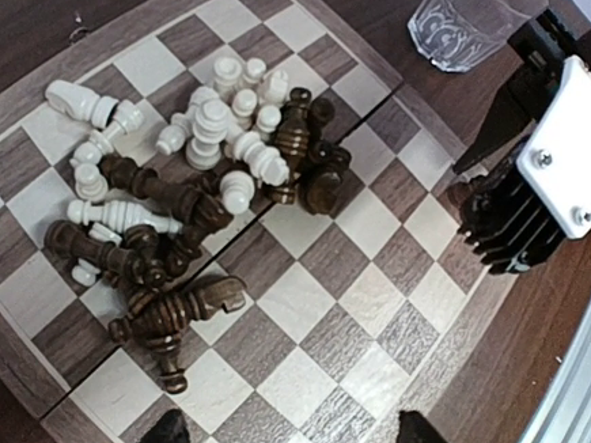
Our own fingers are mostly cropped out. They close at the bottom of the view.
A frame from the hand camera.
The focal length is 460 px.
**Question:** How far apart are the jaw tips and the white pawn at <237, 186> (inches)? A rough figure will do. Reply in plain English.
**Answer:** About 5 in.

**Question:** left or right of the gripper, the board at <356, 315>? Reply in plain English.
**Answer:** Confirmed: right.

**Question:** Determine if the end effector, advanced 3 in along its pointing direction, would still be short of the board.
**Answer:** Yes

